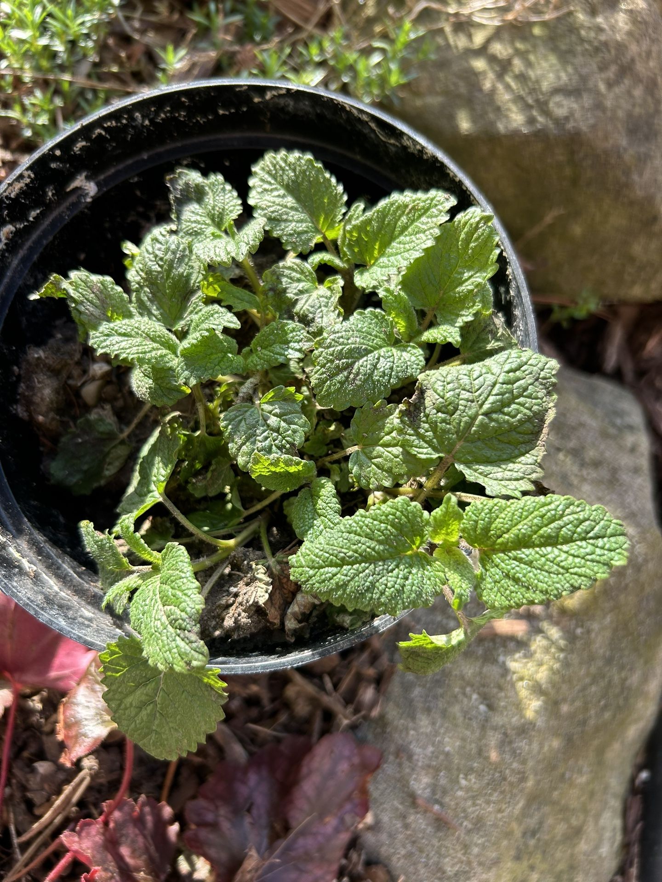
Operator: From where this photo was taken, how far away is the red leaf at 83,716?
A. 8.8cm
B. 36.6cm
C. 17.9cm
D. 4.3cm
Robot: B.
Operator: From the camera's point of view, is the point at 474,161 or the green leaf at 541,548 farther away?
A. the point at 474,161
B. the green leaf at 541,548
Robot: A.
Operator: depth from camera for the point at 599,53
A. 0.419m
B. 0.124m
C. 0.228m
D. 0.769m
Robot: A.
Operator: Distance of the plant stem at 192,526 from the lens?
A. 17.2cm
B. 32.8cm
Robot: B.
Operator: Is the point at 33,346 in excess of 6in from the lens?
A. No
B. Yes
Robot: B.
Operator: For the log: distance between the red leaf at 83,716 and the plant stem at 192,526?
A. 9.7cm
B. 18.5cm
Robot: A.
